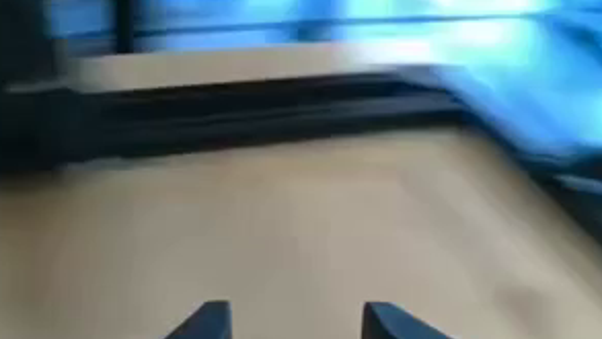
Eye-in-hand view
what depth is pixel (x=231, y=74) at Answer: 61.1 centimeters
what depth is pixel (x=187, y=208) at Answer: 44.7 centimeters
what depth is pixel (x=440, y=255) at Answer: 43.5 centimeters
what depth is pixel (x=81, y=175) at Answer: 46.4 centimeters
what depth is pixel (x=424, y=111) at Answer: 57.2 centimeters
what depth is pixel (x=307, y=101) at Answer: 56.6 centimeters
